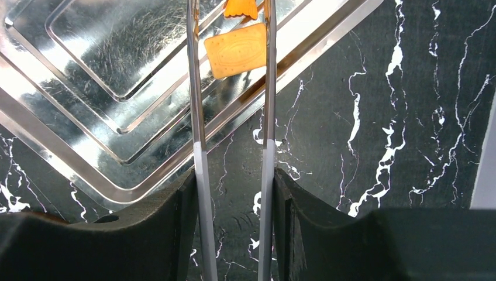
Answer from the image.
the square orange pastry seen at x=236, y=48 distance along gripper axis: 120 mm
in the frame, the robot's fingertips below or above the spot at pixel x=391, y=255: above
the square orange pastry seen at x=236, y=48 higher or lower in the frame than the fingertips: higher
